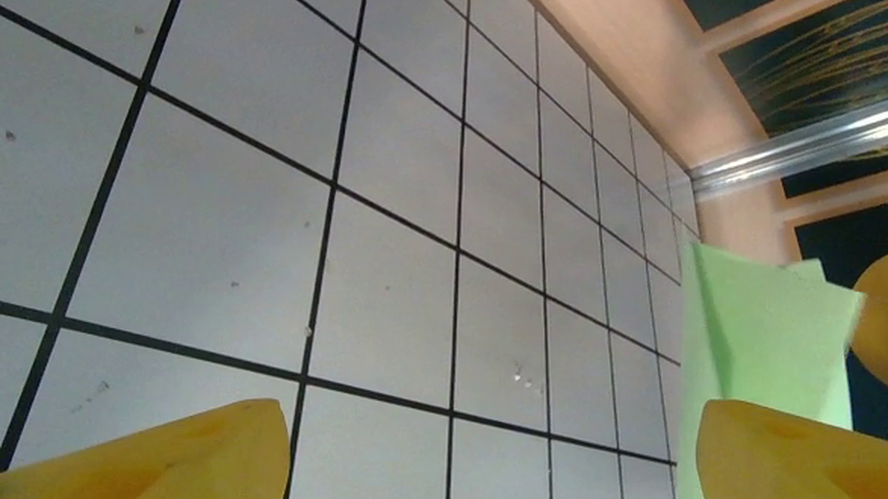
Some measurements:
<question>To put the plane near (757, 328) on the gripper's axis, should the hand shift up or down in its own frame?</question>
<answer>down</answer>
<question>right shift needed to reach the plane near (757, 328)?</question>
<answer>yes</answer>
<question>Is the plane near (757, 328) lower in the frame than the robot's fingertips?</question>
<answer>no</answer>
